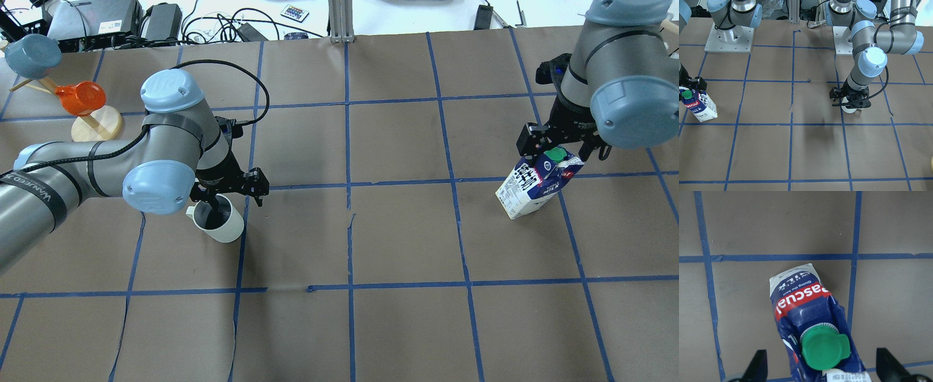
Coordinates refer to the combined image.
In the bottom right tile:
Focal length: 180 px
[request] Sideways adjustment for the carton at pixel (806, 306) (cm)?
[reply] 1.3 left
